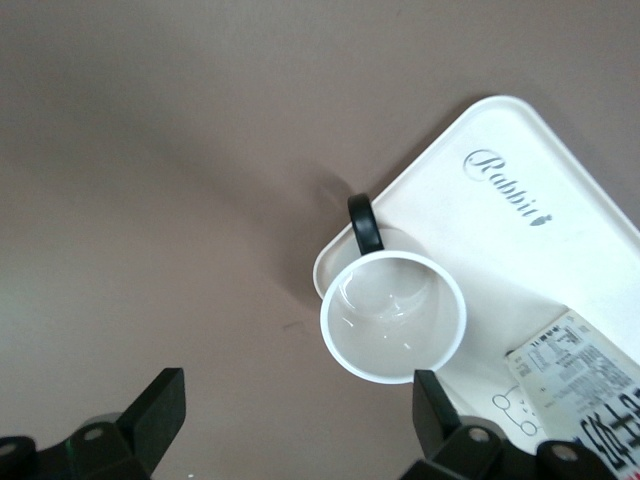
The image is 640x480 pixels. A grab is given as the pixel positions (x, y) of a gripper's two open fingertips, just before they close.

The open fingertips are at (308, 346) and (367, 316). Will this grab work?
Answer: Yes

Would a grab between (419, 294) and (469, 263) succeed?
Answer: Yes

